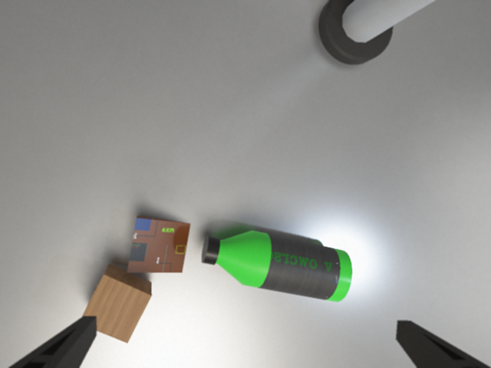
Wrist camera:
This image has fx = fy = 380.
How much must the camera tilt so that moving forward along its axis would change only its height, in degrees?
14°.
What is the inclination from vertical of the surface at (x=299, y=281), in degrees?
70°.
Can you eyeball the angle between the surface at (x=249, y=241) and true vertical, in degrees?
36°.
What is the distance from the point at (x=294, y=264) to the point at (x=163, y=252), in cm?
14.2 centimeters.
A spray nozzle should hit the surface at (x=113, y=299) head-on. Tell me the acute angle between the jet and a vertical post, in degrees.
0°.
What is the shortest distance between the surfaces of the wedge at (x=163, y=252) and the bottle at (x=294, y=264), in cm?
2.2 centimeters.
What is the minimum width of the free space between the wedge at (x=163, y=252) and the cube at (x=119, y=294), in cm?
0.5 centimeters.
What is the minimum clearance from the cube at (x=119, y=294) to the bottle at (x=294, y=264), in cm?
5.9 centimeters.
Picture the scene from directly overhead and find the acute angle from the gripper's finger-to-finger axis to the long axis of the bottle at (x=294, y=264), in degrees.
12°.
